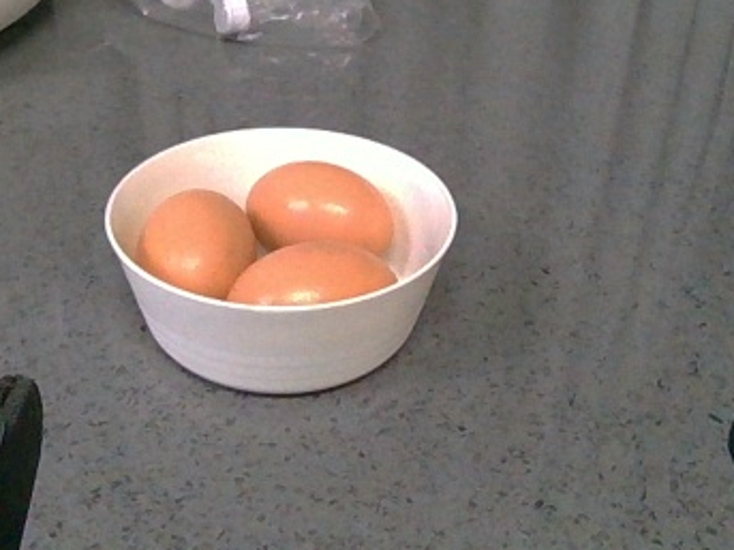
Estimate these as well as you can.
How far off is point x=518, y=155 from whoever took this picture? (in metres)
0.439 m
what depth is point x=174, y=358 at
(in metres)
0.285 m
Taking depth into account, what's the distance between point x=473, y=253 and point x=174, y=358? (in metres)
0.137 m
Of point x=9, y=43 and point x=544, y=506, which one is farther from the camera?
point x=9, y=43
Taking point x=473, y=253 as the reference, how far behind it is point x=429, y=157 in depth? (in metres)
0.073 m
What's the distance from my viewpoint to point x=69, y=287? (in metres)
0.323 m
